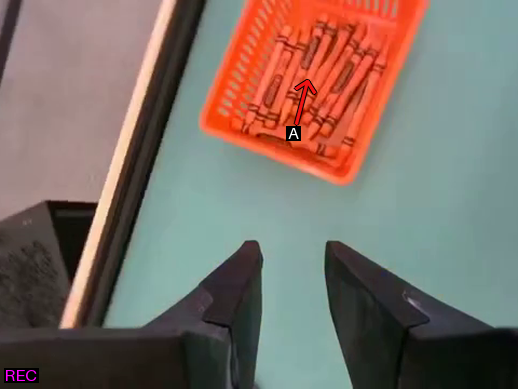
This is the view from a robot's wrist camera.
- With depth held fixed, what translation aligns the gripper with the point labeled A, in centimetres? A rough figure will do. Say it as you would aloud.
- three centimetres to the right; five centimetres up
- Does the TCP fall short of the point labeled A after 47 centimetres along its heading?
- no
